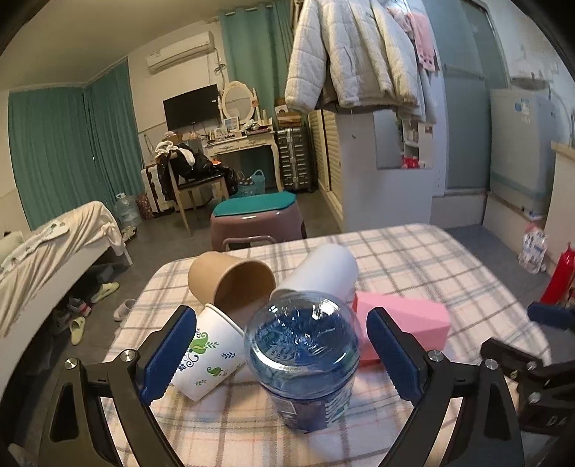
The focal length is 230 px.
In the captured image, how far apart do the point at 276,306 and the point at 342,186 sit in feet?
3.832

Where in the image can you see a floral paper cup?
(208, 355)

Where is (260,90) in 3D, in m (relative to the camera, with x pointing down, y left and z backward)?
(-1.656, 0.297, -2.233)

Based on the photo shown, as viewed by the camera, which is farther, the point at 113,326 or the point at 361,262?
the point at 113,326

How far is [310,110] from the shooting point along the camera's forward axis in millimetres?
850

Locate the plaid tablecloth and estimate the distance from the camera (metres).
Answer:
(418, 259), 0.320 metres

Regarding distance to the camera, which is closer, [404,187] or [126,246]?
[404,187]

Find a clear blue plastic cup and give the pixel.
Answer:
(302, 358)

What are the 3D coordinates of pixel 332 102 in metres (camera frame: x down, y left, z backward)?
(-0.605, -0.210, -0.909)

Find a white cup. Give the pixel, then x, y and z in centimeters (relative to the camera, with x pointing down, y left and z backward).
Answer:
(319, 270), at (3.8, -3.3, -23.1)

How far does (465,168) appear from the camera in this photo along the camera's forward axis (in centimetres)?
117.5

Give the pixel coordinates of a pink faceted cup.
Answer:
(404, 325)

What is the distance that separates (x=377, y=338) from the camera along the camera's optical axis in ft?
0.291

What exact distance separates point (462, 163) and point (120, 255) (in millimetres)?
2606

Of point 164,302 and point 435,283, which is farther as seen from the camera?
point 164,302

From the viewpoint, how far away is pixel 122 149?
251.4 cm

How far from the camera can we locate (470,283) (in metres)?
0.244

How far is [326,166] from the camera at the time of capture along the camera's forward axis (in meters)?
1.922

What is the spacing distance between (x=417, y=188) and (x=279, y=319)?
1.382m

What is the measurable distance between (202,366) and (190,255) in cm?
151.4

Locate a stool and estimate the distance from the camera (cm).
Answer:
(256, 218), 73.0 cm

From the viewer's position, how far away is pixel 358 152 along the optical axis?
3.645 ft

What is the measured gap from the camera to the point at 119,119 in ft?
7.567
